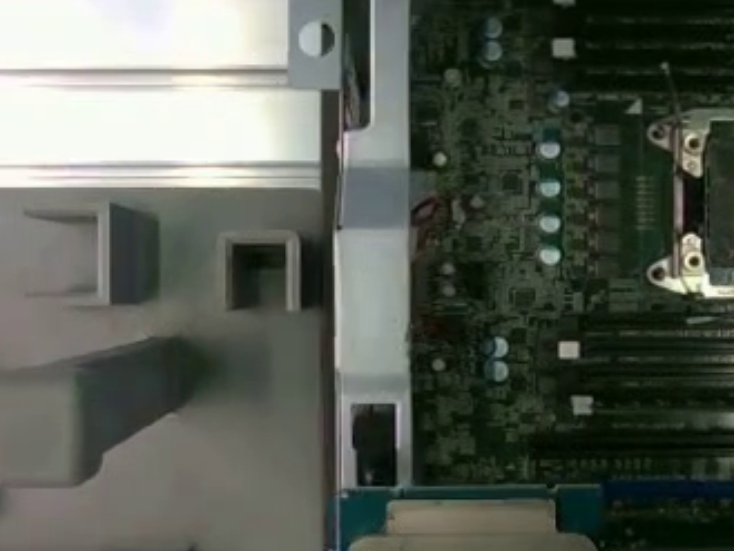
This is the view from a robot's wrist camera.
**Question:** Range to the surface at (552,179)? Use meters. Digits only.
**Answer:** 0.341

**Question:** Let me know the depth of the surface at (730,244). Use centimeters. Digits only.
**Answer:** 34.4

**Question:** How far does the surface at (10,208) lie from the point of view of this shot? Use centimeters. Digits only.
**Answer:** 36.7

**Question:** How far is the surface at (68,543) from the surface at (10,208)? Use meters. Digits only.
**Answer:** 0.139

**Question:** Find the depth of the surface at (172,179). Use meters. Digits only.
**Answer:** 0.371

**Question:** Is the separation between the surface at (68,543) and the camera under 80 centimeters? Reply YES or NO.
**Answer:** YES

